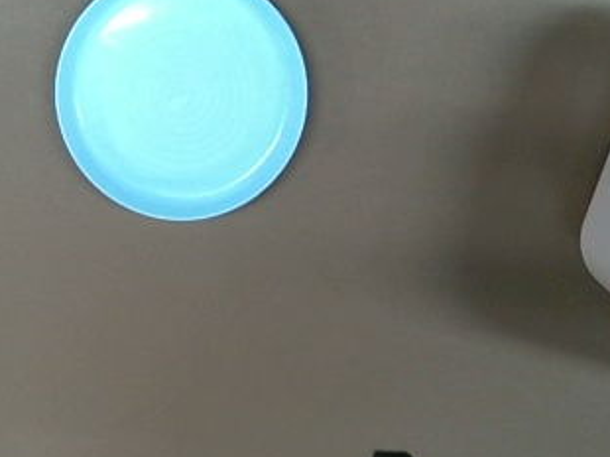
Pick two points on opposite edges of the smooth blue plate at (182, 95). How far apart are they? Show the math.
True span ≈ 18.6 cm
Edges: (56, 93), (307, 93)
Span in the image = 307 - 56 = 251 px
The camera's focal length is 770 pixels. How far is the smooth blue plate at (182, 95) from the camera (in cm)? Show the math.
Depth = focal length × true span / span in the image = 770 × 18.6 / 251 = 57.1 cm
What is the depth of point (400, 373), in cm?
61.2
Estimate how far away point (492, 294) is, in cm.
59.3
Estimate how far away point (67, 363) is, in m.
0.629
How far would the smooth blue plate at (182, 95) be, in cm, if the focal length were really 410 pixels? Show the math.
Depth = focal length × true span / span in the image = 410 × 18.6 / 251 = 30.4 cm
